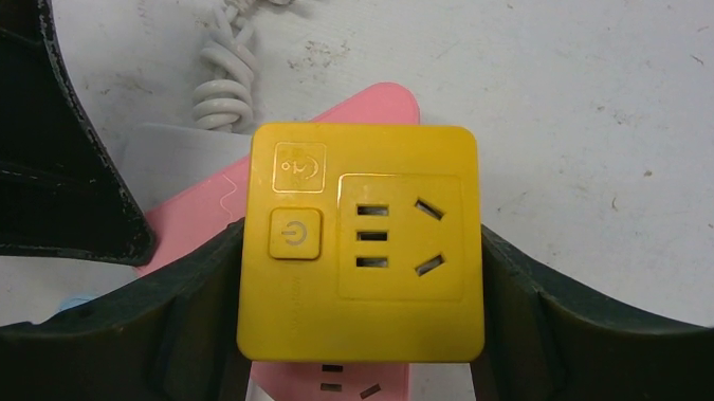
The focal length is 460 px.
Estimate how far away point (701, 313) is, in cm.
23.8
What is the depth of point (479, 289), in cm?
10.7
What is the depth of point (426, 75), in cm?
27.6
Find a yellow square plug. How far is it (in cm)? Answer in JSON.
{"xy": [362, 279], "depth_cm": 10.7}
